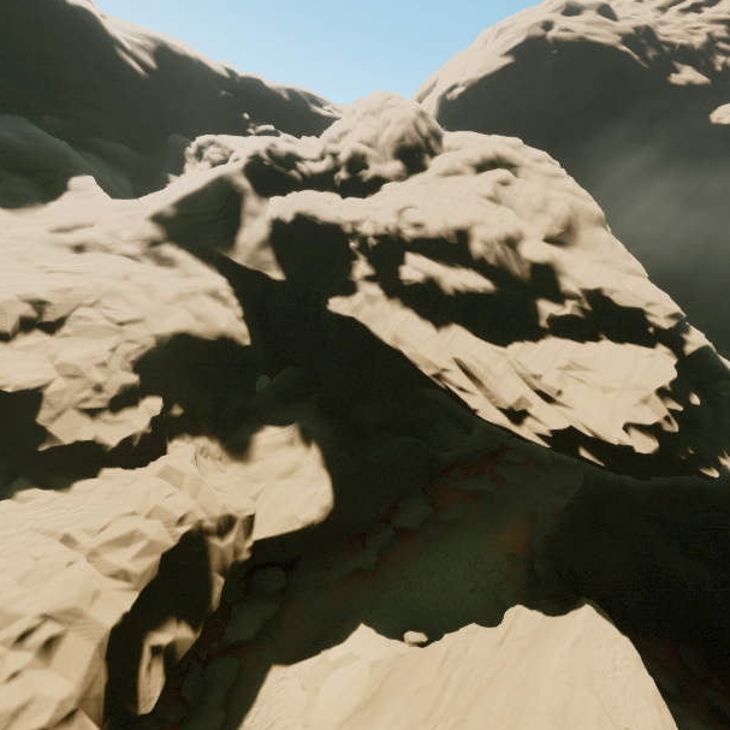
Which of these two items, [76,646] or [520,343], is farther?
[520,343]

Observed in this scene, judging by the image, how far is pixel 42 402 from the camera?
15898 mm

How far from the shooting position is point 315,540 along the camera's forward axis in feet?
72.7

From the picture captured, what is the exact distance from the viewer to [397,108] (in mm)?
31675

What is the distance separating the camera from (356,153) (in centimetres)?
3020

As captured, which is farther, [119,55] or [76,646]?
[119,55]

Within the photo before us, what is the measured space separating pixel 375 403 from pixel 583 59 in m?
62.6

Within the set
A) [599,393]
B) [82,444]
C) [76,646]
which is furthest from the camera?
[599,393]

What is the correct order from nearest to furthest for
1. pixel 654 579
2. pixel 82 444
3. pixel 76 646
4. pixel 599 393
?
pixel 76 646 → pixel 82 444 → pixel 599 393 → pixel 654 579

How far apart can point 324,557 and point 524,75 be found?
233 ft

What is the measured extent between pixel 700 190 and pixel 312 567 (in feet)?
222

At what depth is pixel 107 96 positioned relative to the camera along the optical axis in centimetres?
3844

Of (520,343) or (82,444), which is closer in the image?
(82,444)

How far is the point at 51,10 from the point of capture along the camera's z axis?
31832mm

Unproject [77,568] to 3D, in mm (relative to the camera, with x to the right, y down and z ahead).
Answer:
(-9541, 6729, 12789)

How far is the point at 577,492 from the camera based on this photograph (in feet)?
92.1

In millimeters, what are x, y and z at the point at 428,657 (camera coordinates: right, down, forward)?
(2605, 11967, 15985)

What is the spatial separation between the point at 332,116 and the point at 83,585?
222ft

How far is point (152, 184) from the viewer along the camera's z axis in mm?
41886

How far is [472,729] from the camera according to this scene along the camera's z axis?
12113 mm

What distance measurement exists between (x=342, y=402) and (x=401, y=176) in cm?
1783

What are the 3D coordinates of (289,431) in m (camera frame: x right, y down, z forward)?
(-4.66, 4.03, 23.63)

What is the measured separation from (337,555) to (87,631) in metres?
13.6
